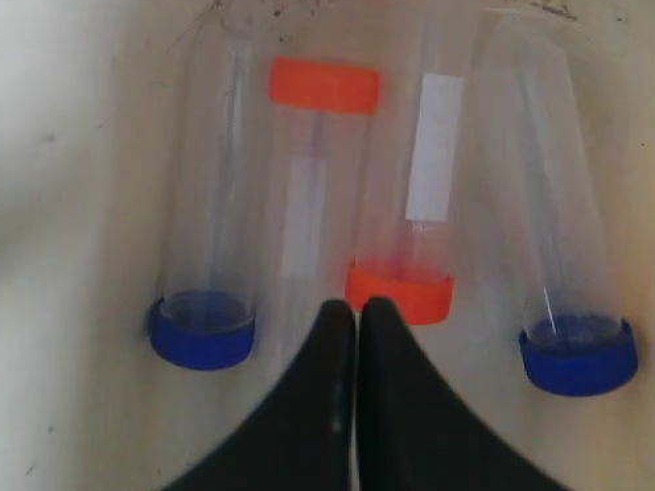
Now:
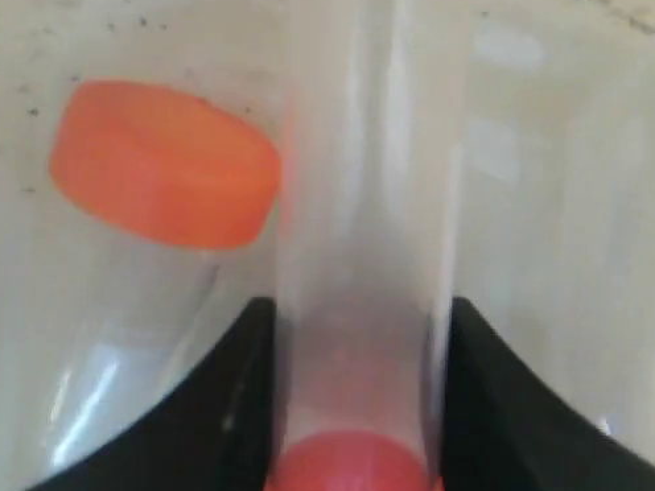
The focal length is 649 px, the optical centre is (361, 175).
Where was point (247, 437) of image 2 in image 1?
on the gripper
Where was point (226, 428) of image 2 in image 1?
on the gripper
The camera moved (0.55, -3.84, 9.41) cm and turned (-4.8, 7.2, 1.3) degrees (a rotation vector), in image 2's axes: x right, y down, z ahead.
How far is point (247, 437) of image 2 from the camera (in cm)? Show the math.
Match in image 1: it moves with the camera, so can't triangulate
Depth ≈ 7.3 cm
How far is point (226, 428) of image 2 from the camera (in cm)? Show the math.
Match in image 1: it moves with the camera, so can't triangulate
Depth ≈ 7.0 cm
